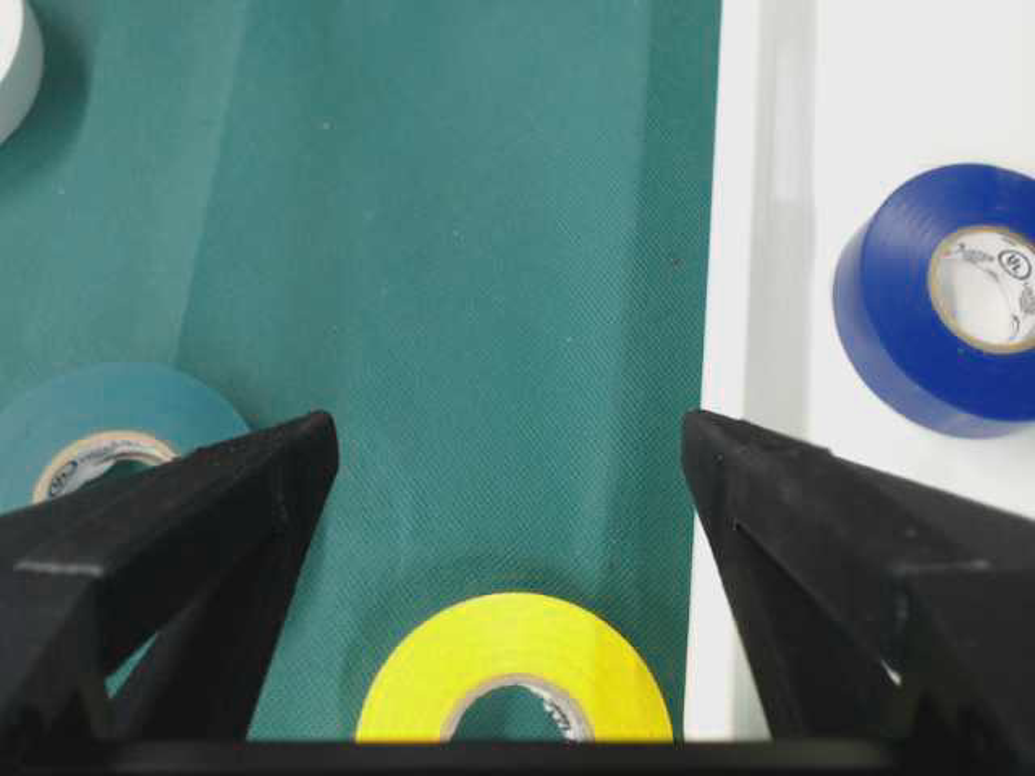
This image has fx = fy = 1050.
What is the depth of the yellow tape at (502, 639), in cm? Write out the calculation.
Real size ≈ 6.1 cm
Opposite edges: (382, 667), (646, 667)
Size in the image = 646 − 382 = 264 px
Depth = focal length × real size / size in the image = 1050 × 6.1 / 264 = 24.3 cm
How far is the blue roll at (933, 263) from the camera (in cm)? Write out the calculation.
Real size ≈ 7.1 cm
Opposite edges: (933, 170), (933, 429)
Size in the image = 429 − 170 = 259 px
Depth = focal length × real size / size in the image = 1050 × 7.1 / 259 = 28.8 cm
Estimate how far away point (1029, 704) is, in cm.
7.8
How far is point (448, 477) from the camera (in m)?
0.27
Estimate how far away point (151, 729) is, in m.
0.12
